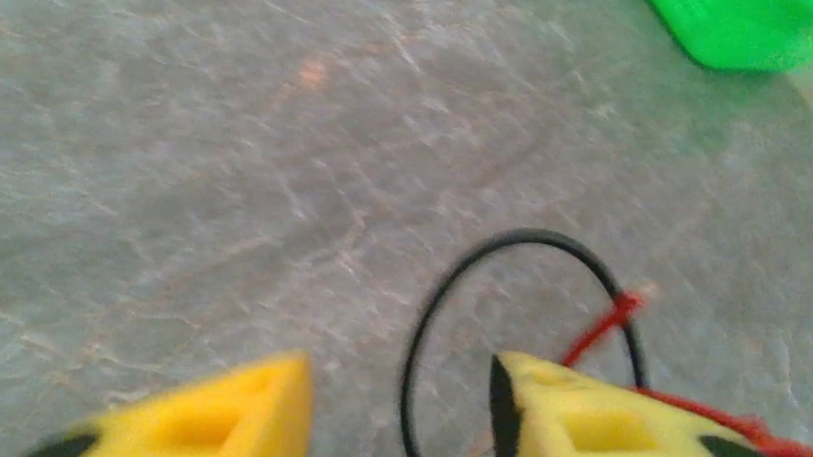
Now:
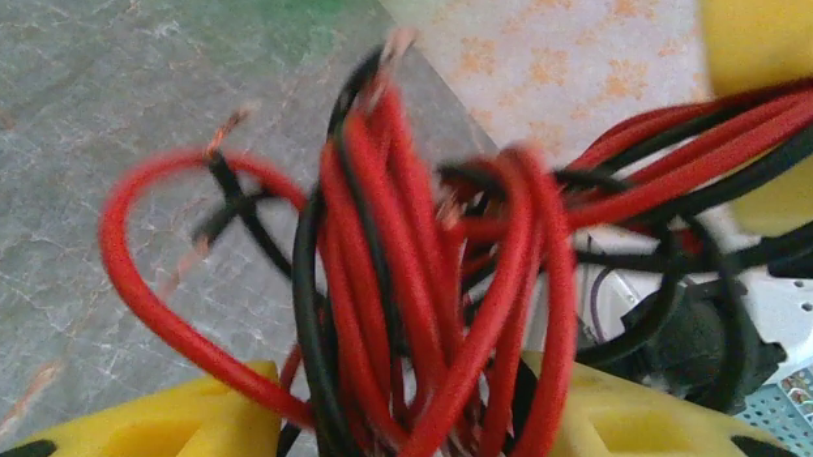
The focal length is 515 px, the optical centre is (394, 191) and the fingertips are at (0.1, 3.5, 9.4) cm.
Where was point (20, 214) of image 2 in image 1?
[489, 264]
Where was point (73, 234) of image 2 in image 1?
[524, 295]
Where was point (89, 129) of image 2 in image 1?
[542, 196]
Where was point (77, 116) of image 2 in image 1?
[534, 183]
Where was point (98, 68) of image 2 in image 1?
[552, 140]
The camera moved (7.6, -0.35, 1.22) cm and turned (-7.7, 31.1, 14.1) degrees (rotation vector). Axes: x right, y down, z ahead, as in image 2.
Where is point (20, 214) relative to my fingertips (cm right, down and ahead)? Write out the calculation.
In image 1: (489, 264)
Lens distortion: small
Corrected for the turn = (489, 264) rotated by (7.7, -31.1, -14.1) degrees = (210, 205)
Shift in x = 210 − 20 = 190 px
Pixels from centre = 210 − 394 = -184 px
Depth = (focal length × move right − pixels from centre × move ahead) ÷ shift = (515 × 7.6 − (-184) × 1.22) ÷ 190 = (3914 − (-224.48)) ÷ 190 = 4138.48 ÷ 190 = 21.8 cm
Right of the camera ≈ -16.1 cm
Down from the camera ≈ 1.0 cm
From the fingertips = (right, down, depth) − fingertips = (-16.1, 1.0, 21.8) − (0.1, 3.5, 9.4) = (-16.2, -2.5, 12.4) cm
Would the fingertips close on that exact spot? no
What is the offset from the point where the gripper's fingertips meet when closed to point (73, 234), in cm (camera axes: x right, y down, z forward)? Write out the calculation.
In image 1: (524, 295)
Lens distortion: small
Corrected for the turn = (524, 295) rotated by (7.7, -31.1, -14.1) degrees = (253, 224)
Shift in x = 253 − 73 = 180 px
Pixels from centre = 253 − 394 = -141 px
Depth = (focal length × move right − pixels from centre × move ahead) ÷ shift = (515 × 7.6 − (-141) × 1.22) ÷ 180 = (3914 − (-172.02)) ÷ 180 = 4086.02 ÷ 180 = 22.7 cm
Right of the camera ≈ -14.3 cm
Down from the camera ≈ 1.9 cm
From the fingertips = (right, down, depth) − fingertips = (-14.3, 1.9, 22.7) − (0.1, 3.5, 9.4) = (-14.4, -1.6, 13.3) cm
Would the fingertips close on that exact spot? no
